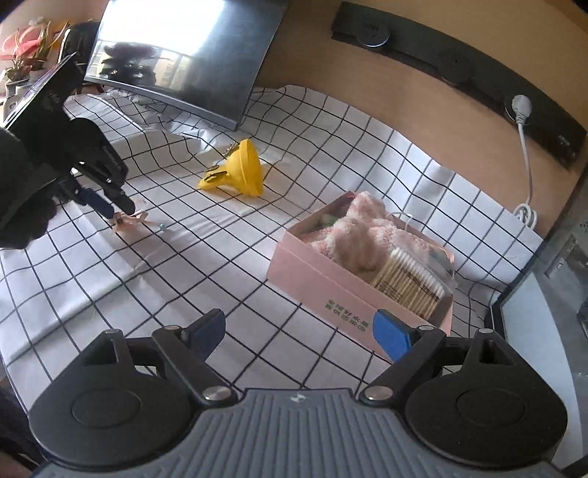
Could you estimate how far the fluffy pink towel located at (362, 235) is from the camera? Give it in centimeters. The fluffy pink towel located at (362, 235) sits about 29.7 centimeters away.
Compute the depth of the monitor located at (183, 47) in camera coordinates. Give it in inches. The camera is 16.2 inches from the monitor located at (183, 47).
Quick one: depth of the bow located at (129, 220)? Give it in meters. Close to 0.298 meters.
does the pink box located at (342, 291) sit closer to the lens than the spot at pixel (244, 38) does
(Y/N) Y
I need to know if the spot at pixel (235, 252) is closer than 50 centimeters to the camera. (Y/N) Y
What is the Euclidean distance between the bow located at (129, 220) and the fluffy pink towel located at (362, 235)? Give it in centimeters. Best guess: 28.0 centimeters.
